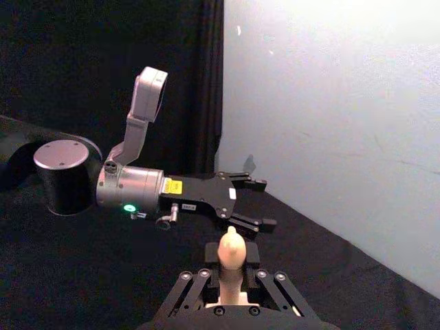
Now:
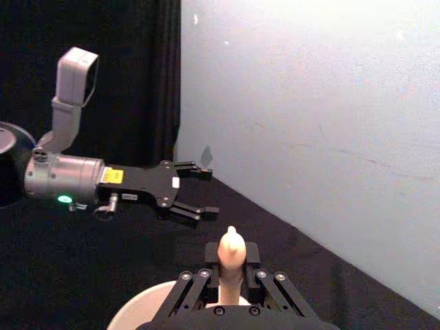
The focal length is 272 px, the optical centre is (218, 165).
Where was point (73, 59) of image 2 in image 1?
[148, 78]
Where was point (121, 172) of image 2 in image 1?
[180, 182]
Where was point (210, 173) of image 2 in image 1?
[264, 184]
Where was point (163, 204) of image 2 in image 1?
[223, 215]
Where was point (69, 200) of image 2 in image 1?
[133, 209]
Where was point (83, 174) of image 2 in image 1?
[147, 185]
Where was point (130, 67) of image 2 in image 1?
[175, 78]
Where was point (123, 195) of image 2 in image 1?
[183, 205]
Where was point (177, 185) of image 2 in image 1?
[233, 197]
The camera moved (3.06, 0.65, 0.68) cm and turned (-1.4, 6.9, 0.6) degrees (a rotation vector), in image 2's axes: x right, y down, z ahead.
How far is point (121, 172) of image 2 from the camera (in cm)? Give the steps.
In image 1: (180, 182)
Lens distortion: small
With the camera's turn undone = (180, 182) rotated by (1.4, -6.9, -0.6) degrees = (146, 176)
Shift in x = 146 - 121 = 25 px
Pixels from centre = 146 - 218 = -72 px
Depth = (focal length * move right - pixels from centre * move ahead) / shift = (272 * 3.06 - (-72) * 0.68) / 25 = (832.32 - (-48.96)) / 25 = 881.28 / 25 = 35.3 cm
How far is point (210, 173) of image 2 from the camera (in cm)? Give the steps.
In image 1: (264, 184)
Lens distortion: small
With the camera's turn undone = (264, 184) rotated by (1.4, -6.9, -0.6) degrees = (231, 177)
Shift in x = 231 - 210 = 21 px
Pixels from centre = 231 - 218 = 13 px
Depth = (focal length * move right - pixels from centre * move ahead) / shift = (272 * 3.06 - 13 * 0.68) / 21 = (832.32 - 8.84) / 21 = 823.48 / 21 = 39.2 cm
